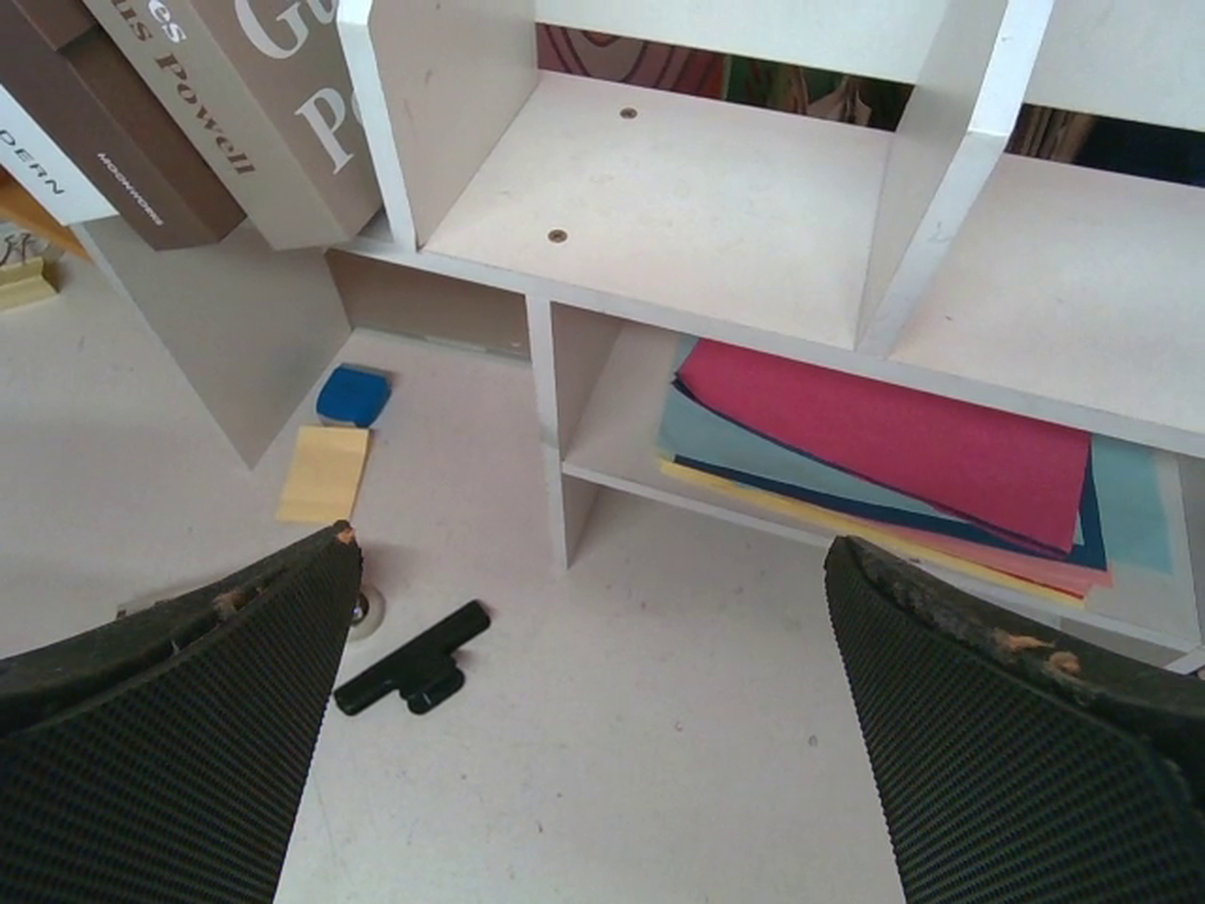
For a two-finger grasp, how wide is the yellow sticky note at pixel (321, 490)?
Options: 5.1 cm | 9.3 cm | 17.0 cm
5.1 cm
